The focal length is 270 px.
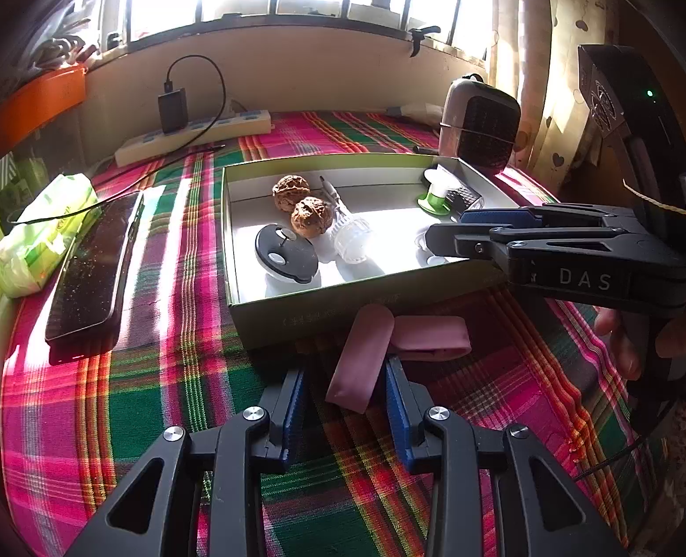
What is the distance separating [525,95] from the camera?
13.78 inches

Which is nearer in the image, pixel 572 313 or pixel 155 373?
pixel 155 373

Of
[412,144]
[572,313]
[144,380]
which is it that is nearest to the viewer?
[144,380]

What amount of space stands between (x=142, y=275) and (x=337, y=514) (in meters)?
0.186

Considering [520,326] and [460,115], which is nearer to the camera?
[520,326]

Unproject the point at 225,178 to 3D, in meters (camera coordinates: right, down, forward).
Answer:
(-0.091, -0.079, 0.188)

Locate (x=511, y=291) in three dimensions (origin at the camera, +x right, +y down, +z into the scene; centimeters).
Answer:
(12.9, 0.8, 18.0)

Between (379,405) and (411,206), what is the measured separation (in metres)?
0.178

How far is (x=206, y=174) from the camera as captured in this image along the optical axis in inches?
9.95

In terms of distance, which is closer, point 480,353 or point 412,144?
point 480,353

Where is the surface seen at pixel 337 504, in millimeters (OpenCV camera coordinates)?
(-2, 93, 83)

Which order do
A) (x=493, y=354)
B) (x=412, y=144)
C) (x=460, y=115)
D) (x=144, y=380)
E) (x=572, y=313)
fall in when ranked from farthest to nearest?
(x=412, y=144) → (x=460, y=115) → (x=572, y=313) → (x=493, y=354) → (x=144, y=380)

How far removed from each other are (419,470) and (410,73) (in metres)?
0.674

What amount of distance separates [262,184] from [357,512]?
231 mm

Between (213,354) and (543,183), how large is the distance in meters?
1.066

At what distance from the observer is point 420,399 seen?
85 mm

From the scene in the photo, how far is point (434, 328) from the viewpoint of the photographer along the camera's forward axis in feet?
0.418

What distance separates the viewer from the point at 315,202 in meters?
0.180

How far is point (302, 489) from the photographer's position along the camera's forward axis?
0.284ft

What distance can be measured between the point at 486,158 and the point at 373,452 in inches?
14.54

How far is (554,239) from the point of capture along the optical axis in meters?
0.080

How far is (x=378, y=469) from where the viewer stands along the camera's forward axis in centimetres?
9.5

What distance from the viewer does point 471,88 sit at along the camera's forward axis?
0.809ft
